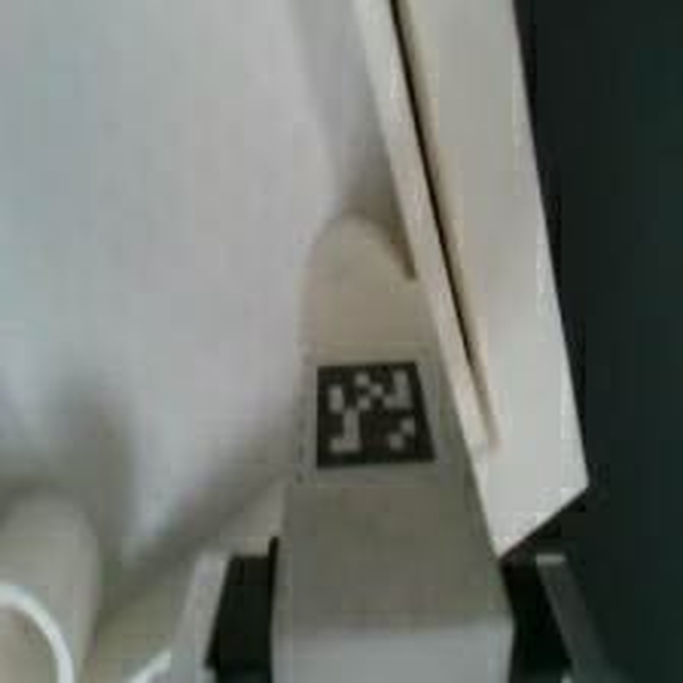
depth at the point at (379, 92)	11.3 centimetres
estimated 3D distance, the point at (41, 50) to the point at (233, 196)	5.4 centimetres
the point at (422, 248) depth estimate	12.1 centimetres
camera proximity the point at (41, 50) vs the point at (153, 471)	The point at (41, 50)
